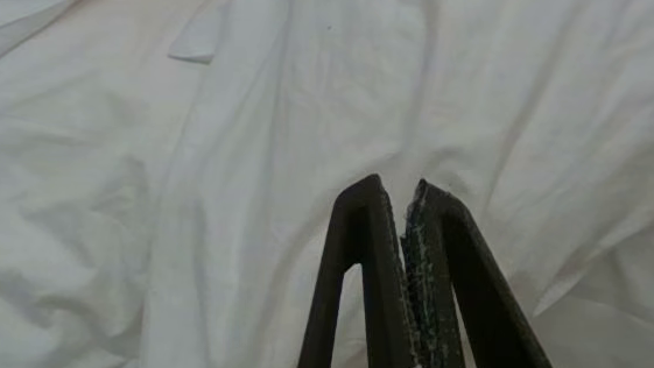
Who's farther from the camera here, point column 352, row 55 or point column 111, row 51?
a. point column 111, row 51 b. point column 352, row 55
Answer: a
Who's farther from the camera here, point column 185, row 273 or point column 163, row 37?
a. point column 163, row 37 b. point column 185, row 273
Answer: a
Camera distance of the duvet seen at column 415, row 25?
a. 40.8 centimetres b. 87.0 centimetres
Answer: a
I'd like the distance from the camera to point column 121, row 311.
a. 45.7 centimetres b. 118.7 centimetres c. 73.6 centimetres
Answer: a
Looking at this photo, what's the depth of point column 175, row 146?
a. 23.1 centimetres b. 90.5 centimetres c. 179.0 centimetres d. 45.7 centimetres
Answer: d
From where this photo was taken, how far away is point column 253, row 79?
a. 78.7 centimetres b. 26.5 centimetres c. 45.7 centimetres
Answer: c
